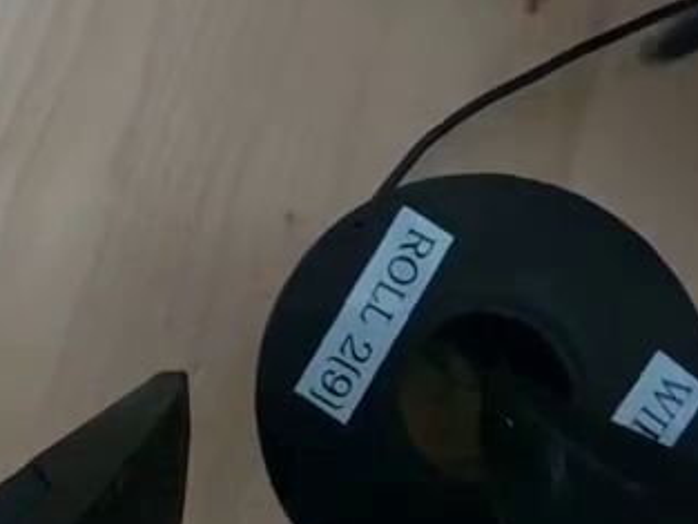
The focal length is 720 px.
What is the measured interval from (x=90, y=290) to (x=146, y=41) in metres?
0.053

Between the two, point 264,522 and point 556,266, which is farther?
point 264,522

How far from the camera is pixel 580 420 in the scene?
90 mm

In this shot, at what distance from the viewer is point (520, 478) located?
0.094 metres

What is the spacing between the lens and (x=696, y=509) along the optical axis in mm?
68

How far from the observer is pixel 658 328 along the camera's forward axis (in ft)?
0.360

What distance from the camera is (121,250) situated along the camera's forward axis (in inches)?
5.48

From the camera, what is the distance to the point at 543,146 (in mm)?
146

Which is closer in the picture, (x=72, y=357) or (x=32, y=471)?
(x=32, y=471)

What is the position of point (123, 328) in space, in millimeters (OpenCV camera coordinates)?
(-44, 13, 137)

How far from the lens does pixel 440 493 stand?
10.2 cm

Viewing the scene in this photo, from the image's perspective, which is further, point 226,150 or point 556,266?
point 226,150

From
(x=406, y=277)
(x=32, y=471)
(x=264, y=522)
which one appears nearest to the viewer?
(x=32, y=471)

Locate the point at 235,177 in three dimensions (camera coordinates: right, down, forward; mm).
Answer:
(-23, -17, 143)

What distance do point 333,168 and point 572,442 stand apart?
3.04 inches

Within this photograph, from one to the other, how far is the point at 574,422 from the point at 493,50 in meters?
0.086

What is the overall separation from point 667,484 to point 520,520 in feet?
0.084

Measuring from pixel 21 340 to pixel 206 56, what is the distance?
2.68 inches

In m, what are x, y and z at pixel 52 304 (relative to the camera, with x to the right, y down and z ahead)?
(-0.059, 0.008, 0.137)

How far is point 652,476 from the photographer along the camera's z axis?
0.245 ft

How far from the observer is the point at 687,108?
14.8 centimetres

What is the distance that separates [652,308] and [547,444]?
35mm

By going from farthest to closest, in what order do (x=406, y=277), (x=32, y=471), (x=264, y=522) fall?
1. (x=264, y=522)
2. (x=406, y=277)
3. (x=32, y=471)
